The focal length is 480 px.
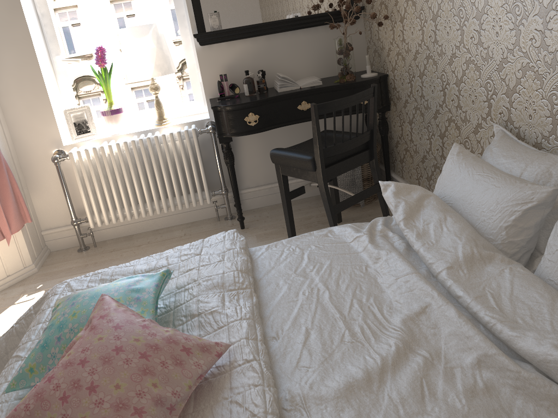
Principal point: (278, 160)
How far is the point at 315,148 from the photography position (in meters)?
2.31

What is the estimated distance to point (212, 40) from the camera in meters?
3.04

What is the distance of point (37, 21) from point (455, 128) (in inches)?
103

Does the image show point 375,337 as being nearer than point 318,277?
Yes

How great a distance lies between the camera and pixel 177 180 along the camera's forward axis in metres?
3.20

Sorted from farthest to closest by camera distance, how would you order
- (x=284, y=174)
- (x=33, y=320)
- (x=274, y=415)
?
1. (x=284, y=174)
2. (x=33, y=320)
3. (x=274, y=415)

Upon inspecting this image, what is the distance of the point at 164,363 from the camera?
1.00m

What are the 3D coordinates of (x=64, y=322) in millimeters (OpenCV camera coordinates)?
(-537, 406, 1204)

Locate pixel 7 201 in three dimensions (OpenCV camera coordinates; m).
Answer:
(-1.58, 0.24, 2.80)

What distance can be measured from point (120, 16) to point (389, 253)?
8.31 ft

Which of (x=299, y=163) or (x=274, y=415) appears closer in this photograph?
(x=274, y=415)

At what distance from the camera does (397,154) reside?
3082 millimetres

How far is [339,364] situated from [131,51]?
2427mm

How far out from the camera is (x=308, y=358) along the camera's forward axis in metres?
1.14

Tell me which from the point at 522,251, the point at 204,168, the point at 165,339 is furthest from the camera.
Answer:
the point at 204,168

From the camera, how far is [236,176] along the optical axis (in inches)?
119

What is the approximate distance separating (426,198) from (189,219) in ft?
6.75

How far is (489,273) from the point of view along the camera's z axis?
126 cm

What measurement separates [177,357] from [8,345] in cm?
95

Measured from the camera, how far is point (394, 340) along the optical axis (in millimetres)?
1136

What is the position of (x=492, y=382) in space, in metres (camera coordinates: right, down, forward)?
(0.43, 0.45, 0.97)

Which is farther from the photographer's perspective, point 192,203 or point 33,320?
point 192,203

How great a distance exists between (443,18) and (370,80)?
0.75 meters
